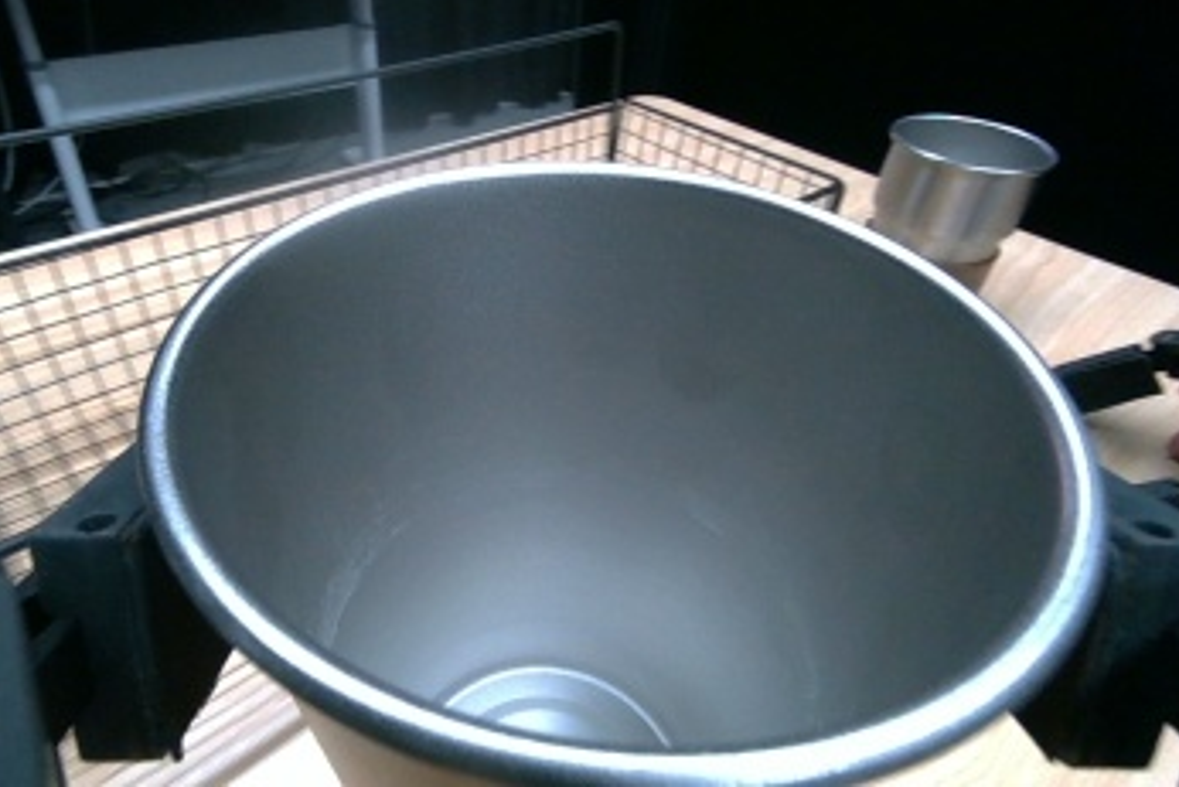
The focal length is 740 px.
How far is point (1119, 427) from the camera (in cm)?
33.3
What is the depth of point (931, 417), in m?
0.076
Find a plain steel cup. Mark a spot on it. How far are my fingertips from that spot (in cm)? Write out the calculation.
Where the fingertips would meet: pixel (564, 427), depth ~ 11.4 cm
Plain steel cup: pixel (955, 178), depth ~ 36.1 cm
Ahead = object depth - fingertip depth = 36.1 - 11.4 = 24.7 cm
Right of the fingertips ~ 21.4 cm
Down from the fingertips ~ -10.6 cm
Straight-line distance = sqrt(ahead**2 + right**2 + down**2) = sqrt(24.7**2 + 21.4**2 + (-10.6)**2) = 34.4 cm
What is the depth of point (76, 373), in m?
0.306
